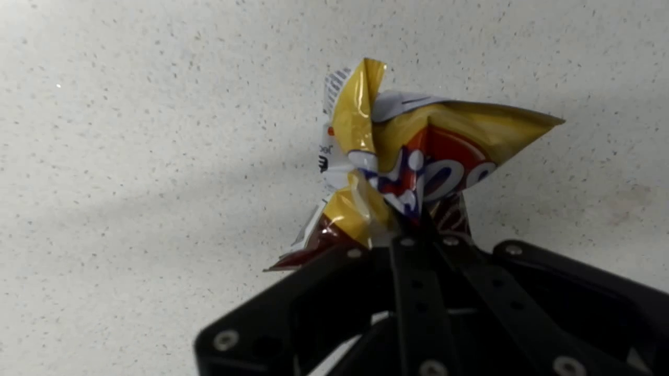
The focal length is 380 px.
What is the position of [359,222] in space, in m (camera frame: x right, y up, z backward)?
(0.009, -0.016, -0.154)

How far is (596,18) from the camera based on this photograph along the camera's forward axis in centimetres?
27.0

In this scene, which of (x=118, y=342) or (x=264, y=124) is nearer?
(x=264, y=124)

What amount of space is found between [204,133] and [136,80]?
2.20 inches

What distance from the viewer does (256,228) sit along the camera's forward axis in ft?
0.999

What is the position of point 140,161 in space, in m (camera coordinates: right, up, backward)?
(-0.144, 0.016, -0.278)

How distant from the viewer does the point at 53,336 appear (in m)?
0.323

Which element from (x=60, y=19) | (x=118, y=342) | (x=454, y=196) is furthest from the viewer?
(x=118, y=342)

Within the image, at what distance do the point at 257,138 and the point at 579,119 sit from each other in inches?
9.68

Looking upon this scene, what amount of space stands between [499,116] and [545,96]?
0.584 feet

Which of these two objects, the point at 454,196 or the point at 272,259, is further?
the point at 272,259

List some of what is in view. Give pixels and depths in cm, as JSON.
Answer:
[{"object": "packet", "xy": [449, 122], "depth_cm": 13.8}]

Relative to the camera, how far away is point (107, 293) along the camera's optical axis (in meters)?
0.313

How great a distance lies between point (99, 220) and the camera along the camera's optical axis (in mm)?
291

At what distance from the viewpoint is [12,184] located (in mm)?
276

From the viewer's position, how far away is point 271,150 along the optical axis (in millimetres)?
284

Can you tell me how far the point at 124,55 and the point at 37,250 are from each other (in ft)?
0.558

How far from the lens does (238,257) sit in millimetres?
312
